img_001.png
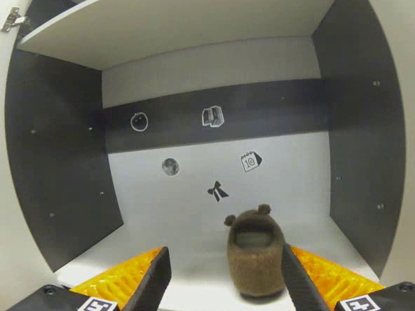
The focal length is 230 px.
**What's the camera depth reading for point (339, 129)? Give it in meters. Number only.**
0.341

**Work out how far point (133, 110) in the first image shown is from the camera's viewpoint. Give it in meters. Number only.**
0.479

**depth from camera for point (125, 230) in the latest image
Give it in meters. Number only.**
0.468

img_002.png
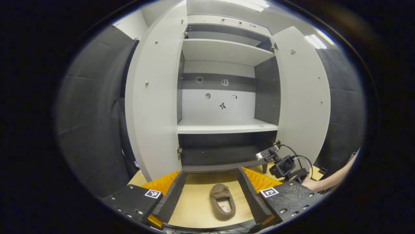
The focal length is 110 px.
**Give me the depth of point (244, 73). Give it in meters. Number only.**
0.592

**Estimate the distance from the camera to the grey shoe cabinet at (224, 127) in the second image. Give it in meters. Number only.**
0.429

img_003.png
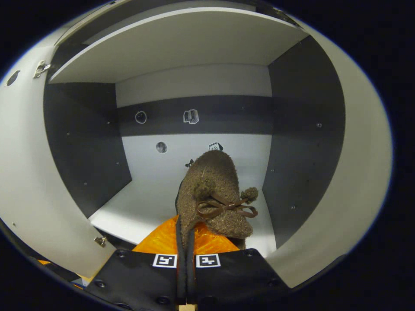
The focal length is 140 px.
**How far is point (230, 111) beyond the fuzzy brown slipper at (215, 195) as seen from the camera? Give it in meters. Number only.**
0.237

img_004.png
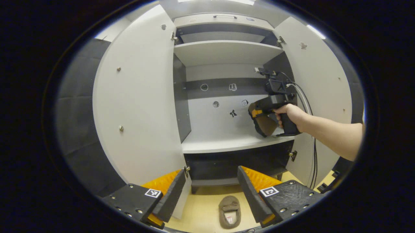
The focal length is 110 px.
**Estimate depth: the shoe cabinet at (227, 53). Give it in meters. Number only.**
0.388

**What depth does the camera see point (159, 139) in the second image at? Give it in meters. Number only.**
0.202

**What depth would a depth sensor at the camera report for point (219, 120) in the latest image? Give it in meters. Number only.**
0.554

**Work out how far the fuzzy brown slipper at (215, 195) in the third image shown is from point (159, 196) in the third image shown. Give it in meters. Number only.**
0.325

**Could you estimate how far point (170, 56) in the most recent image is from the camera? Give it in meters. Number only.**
0.258

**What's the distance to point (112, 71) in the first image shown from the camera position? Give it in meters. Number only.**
0.478

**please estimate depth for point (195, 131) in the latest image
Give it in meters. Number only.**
0.565

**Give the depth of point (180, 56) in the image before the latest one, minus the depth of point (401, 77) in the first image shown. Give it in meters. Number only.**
0.111

